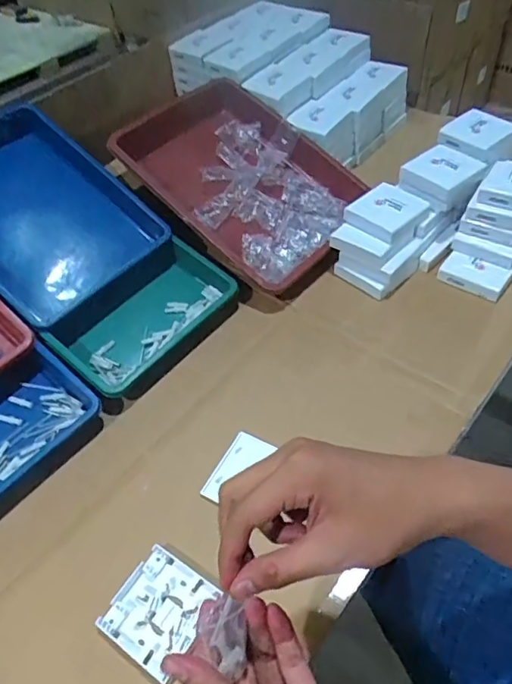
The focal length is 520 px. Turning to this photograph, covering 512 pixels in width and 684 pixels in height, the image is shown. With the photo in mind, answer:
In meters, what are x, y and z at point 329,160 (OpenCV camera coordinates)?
(0.114, -0.280, 0.797)

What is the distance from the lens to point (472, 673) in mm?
410

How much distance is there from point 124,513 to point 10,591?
0.127 meters

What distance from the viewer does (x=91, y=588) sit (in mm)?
510

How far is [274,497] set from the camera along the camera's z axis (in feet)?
0.969

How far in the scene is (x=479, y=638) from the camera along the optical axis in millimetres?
426

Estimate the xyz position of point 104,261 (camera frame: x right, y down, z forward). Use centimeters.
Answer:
(-21.7, -11.5, 74.2)

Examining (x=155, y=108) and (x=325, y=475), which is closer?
(x=325, y=475)

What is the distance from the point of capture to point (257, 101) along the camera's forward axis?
2.667 feet

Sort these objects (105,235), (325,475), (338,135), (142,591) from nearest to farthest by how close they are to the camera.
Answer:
(325,475) < (142,591) < (105,235) < (338,135)

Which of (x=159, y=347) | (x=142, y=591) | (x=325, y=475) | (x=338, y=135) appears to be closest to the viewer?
(x=325, y=475)

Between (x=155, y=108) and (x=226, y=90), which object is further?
(x=155, y=108)

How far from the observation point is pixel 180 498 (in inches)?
22.41

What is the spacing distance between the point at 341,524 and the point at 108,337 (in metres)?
0.474

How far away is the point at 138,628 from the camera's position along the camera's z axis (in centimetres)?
47.4

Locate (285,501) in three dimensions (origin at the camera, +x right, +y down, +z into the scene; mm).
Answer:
(17, 91, 296)

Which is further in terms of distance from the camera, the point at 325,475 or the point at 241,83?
the point at 241,83

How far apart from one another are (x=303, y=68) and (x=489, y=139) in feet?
1.019

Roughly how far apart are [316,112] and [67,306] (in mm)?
500

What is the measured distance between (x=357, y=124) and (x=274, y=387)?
0.502 metres

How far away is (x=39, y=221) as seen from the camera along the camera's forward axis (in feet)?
2.425

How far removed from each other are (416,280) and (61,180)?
534mm

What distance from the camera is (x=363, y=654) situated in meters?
1.060
